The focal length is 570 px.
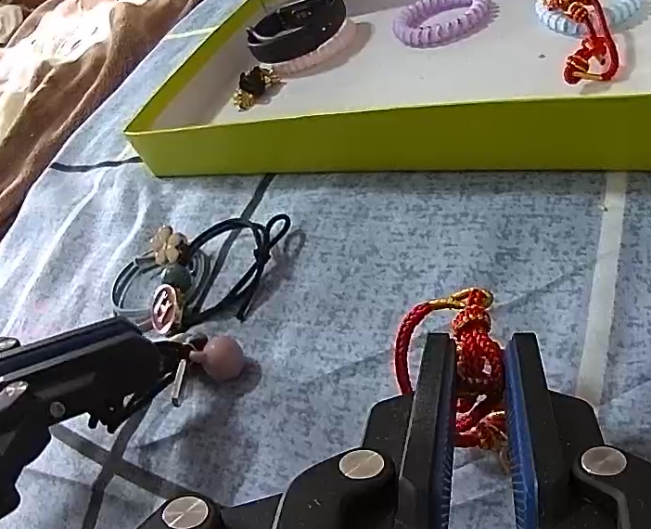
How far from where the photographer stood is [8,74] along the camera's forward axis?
4.070 ft

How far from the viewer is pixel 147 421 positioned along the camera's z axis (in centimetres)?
20.1

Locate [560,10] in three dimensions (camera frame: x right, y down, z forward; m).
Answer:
(0.103, -0.116, 0.224)

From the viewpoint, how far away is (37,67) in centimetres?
85.8

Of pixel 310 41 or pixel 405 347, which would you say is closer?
pixel 405 347

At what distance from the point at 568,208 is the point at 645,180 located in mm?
28

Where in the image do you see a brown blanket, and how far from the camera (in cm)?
(44, 88), 77.7 cm

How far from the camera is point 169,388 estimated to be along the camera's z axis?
0.206 meters

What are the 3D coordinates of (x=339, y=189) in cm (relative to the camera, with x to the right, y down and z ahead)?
(0.6, -3.0, 23.0)

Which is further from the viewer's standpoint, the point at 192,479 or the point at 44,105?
the point at 44,105

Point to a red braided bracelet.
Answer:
[470,339]

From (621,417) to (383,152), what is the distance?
0.427 ft

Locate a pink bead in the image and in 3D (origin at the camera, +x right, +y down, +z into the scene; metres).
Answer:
[224, 357], at (-0.035, 0.032, 0.192)

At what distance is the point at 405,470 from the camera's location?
8.1 cm

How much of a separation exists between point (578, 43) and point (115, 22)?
0.809 m

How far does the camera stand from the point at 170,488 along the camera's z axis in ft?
0.582

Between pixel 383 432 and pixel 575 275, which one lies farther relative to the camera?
pixel 575 275

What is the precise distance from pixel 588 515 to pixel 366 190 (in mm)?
168

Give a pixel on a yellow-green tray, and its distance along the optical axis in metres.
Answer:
[405, 144], 0.203 metres

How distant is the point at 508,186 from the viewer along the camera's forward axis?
190 mm

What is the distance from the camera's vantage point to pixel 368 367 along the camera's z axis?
0.173 m
